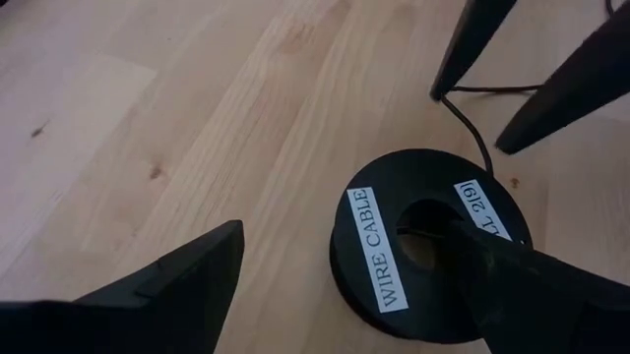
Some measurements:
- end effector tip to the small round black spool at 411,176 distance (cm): 3
